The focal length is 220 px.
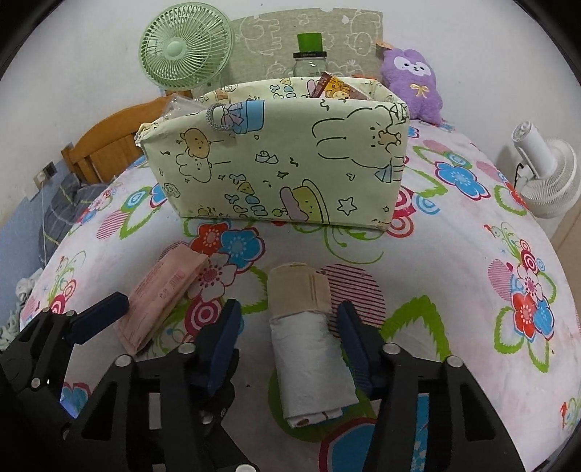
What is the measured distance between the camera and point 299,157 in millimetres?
129

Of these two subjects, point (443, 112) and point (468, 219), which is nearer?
point (468, 219)

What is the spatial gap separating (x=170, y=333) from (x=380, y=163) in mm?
172

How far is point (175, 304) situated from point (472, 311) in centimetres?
20.4

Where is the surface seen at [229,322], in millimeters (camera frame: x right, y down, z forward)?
(-27, 34, 98)

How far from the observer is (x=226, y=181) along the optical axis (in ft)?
0.505

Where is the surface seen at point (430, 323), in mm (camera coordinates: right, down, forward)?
(86, 45, 111)

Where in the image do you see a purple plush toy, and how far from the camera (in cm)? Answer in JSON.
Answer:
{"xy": [414, 80], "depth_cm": 31.9}

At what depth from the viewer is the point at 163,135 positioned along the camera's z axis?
0.413ft

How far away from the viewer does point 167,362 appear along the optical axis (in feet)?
0.211

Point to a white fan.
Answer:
(545, 174)

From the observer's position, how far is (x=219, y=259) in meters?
0.166

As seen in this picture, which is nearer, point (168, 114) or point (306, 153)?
point (306, 153)

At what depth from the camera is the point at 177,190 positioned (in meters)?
0.167

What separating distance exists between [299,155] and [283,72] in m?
0.534

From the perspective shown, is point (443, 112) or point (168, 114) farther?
point (443, 112)

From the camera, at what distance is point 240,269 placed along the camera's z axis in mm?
156

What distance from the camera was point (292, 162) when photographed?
0.438 feet

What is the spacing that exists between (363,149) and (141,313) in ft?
0.586
